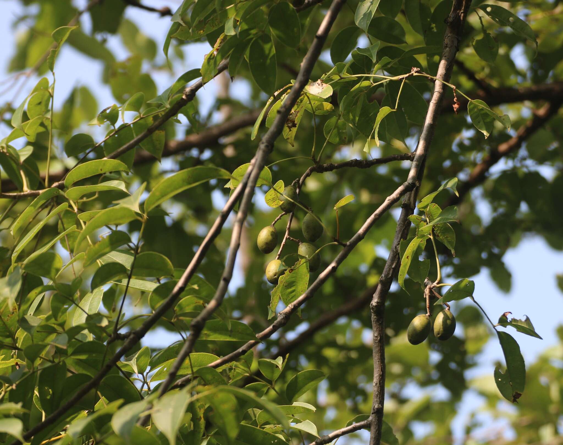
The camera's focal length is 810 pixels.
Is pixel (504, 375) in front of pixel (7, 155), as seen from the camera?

Yes

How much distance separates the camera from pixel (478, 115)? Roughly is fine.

About 872 mm

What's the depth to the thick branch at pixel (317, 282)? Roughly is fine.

About 798 mm

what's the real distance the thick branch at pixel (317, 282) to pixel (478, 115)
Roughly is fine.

About 259 mm

